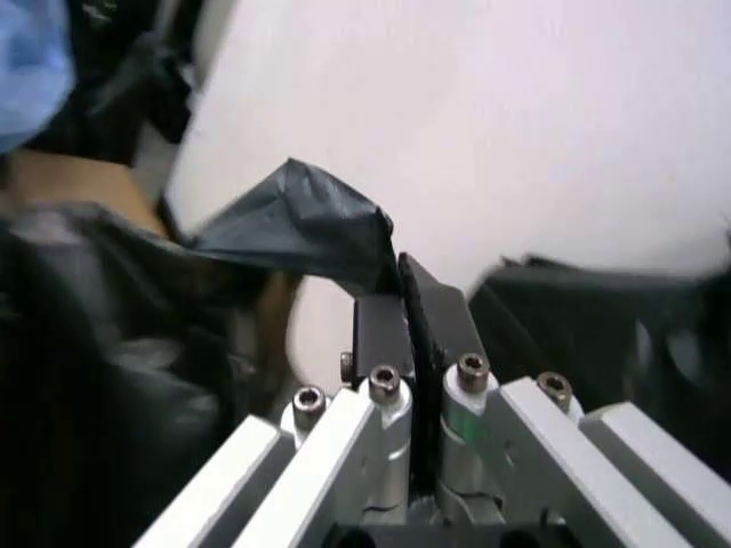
Estimate how far from the lens the spot at pixel 69,172 is. (in inches)
Answer:
26.1 in
How far do you reckon the spot at pixel 69,172 is from the spot at pixel 536,357 in inches?
Answer:
31.1 in
How much distance separates the camera from the spot at pixel 383,198 in inches?
Answer:
20.8 in
How far is the spot at pixel 544,357 to the spot at pixel 379,191 in inches?
Answer:
11.3 in
